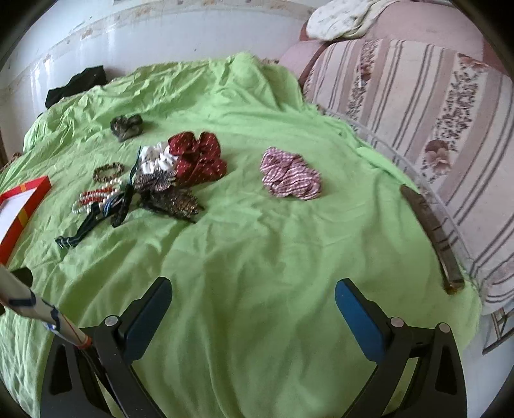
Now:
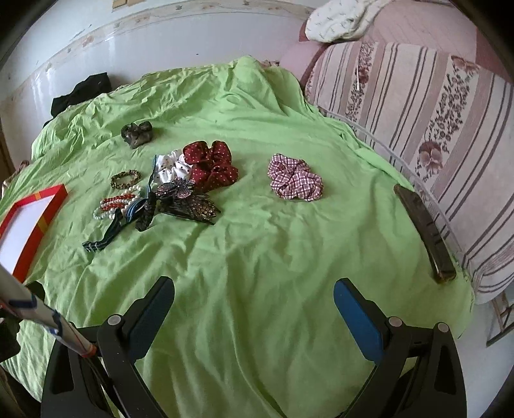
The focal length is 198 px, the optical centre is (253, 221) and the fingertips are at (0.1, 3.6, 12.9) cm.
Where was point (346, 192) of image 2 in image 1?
[346, 191]
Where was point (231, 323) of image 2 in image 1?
[206, 343]
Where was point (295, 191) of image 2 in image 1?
[290, 188]
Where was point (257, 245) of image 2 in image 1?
[244, 248]
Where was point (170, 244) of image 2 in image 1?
[144, 243]
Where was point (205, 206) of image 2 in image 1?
[186, 201]
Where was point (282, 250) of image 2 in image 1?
[273, 255]
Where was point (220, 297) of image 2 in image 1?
[195, 311]
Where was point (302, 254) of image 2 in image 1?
[296, 260]
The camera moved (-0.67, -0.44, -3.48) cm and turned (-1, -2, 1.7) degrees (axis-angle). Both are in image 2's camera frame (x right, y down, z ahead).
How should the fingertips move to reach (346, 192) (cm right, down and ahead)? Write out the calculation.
Match in image 1: (346, 191)
Lens distortion: small
With the camera's turn undone = (346, 191) rotated by (1, 2, -1.7) degrees = (354, 184)
Parallax in x = 354 - 346 = 8 px, too small to triangulate
Depth: about 28.7 cm
Right of the camera: about 14.7 cm
Down from the camera: about -4.7 cm
From the fingertips = (right, down, depth) - fingertips = (14.7, -4.7, 28.7) - (0.1, 3.6, 12.9) = (14.6, -8.3, 15.8) cm
Would closing now pinch that exact spot? no
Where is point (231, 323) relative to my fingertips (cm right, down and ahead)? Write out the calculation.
Match in image 1: (206, 343)
Lens distortion: too large to triangulate
Depth: about 15.1 cm
Right of the camera: about -1.9 cm
Down from the camera: about 8.6 cm
From the fingertips = (right, down, depth) - fingertips = (-1.9, 8.6, 15.1) - (0.1, 3.6, 12.9) = (-2.0, 5.0, 2.2) cm
Would closing now pinch that exact spot? no
